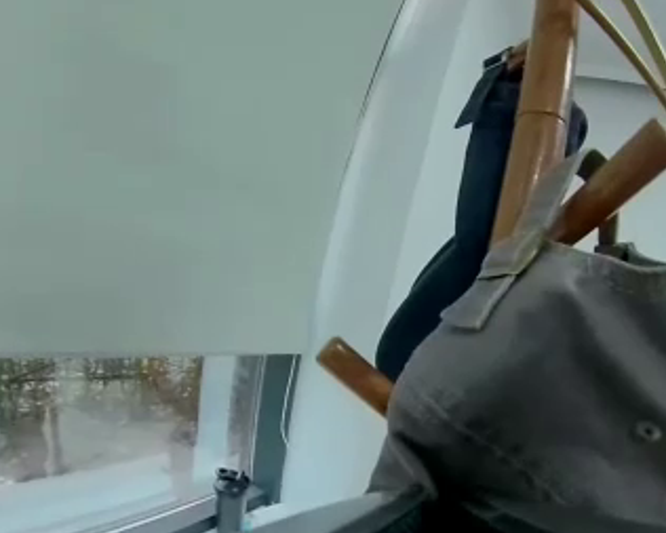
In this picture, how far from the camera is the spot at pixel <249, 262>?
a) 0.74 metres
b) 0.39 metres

a

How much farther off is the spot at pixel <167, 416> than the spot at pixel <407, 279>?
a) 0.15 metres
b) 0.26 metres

a

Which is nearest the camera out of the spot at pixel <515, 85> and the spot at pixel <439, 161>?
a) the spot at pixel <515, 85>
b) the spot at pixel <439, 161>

a

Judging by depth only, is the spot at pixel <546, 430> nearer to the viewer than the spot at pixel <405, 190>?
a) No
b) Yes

b

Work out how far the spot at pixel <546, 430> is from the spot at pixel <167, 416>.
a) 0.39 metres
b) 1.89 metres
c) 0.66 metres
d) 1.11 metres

d

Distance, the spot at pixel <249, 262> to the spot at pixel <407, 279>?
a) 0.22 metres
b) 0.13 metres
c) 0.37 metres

c

